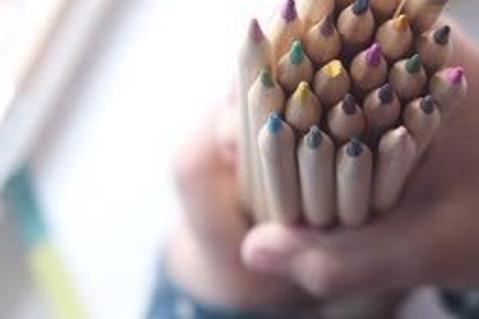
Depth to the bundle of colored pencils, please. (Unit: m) 0.312 metres
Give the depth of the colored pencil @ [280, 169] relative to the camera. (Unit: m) 0.330 metres
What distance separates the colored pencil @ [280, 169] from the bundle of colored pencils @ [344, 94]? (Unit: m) 0.027 metres
